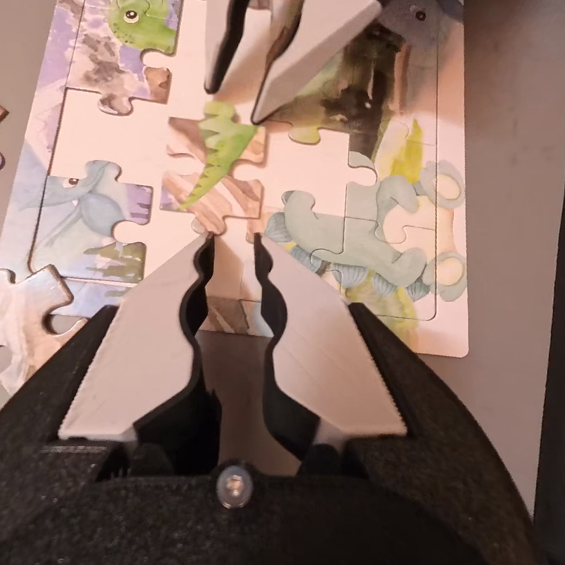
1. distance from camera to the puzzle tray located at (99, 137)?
The distance from the camera to the puzzle tray located at (99, 137) is 145 mm.
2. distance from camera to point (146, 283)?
The distance from the camera to point (146, 283) is 96 mm.
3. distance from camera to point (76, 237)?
The distance from the camera to point (76, 237) is 137 mm.
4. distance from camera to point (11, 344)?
The distance from the camera to point (11, 344) is 126 mm.
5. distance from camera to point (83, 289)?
The distance from the camera to point (83, 289) is 135 mm.
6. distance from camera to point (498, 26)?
The distance from the camera to point (498, 26) is 204 mm.
